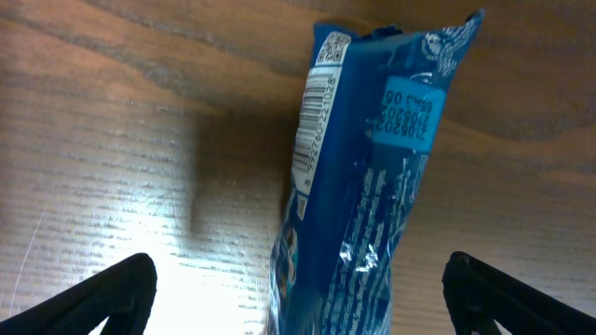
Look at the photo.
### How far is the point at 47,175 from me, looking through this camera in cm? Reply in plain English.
Depth: 10.9 centimeters.

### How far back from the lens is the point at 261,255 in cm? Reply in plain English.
Maybe 12.2 centimeters.

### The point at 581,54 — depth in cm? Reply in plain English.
About 12.7 centimeters.

